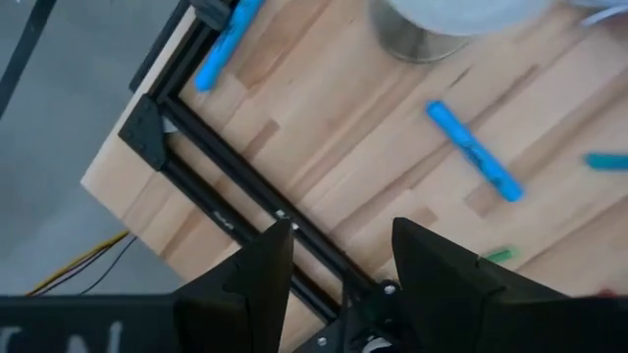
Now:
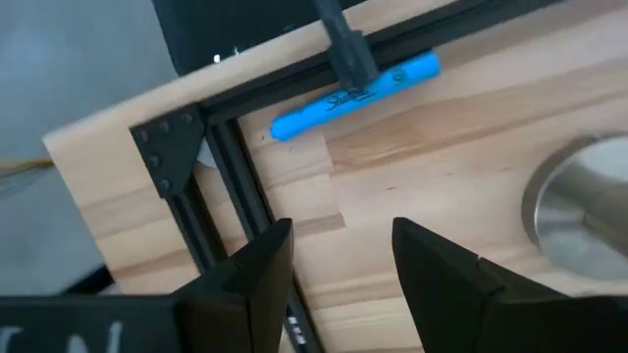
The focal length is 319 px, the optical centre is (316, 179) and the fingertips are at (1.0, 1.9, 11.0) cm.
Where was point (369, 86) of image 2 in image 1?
[230, 21]
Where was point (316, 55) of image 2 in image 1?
[194, 21]
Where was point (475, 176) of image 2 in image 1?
[336, 40]
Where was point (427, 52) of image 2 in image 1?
out of view
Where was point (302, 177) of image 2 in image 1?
[236, 110]
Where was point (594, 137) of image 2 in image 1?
out of view
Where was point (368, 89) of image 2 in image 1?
[231, 23]
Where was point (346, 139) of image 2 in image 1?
[247, 65]
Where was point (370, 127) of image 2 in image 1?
[256, 47]
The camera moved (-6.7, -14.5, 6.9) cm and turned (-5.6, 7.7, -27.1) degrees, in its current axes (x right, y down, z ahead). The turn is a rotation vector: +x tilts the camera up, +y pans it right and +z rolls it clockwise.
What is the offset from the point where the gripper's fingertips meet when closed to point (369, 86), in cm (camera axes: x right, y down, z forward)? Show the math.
Match in image 1: (230, 21)
Lens distortion: small
Corrected for the turn = (230, 21) rotated by (5.6, -7.7, 27.1) degrees = (276, -60)
Shift in y = -60 - 86 = -146 px
Pixels from centre = -60 - 179 = -239 px
Depth = (focal length · move down - pixels from centre · move ahead) / shift = (319 · (-14.5) - (-239) · 6.9) / (-146) = (-4625.5 - (-1649.1)) / (-146) = -2976.4 / (-146) = 20.4 cm
Right of the camera = (x - centre x) · depth / focal length = (369 - 316) · 20.4 / 319 = 3.4 cm
Down from the camera = (y - centre y) · depth / focal length = (86 - 179) · 20.4 / 319 = -5.9 cm
Offset = (right, down, depth) - fingertips = (3.4, -5.9, 20.4) - (1.0, 1.9, 11.0) = (2.4, -7.8, 9.4) cm
Is that point where the fingertips would close? no
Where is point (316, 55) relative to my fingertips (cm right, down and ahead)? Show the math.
Match in image 1: (194, 21)
Lens distortion: small
Corrected for the turn = (194, 21) rotated by (5.6, -7.7, 27.1) degrees = (239, -82)
Shift in y = -82 - 55 = -137 px
Pixels from centre = -82 - 179 = -261 px
Depth = (focal length · move down - pixels from centre · move ahead) / shift = (319 · (-14.5) - (-261) · 6.9) / (-137) = (-4625.5 - (-1800.9)) / (-137) = -2824.6 / (-137) = 20.6 cm
Right of the camera = (x - centre x) · depth / focal length = (316 - 316) · 20.6 / 319 = 0.0 cm
Down from the camera = (y - centre y) · depth / focal length = (55 - 179) · 20.6 / 319 = -8.0 cm
Offset = (right, down, depth) - fingertips = (0.0, -8.0, 20.6) - (1.0, 1.9, 11.0) = (-1.0, -9.9, 9.6) cm
Is that point where the fingertips would close? no
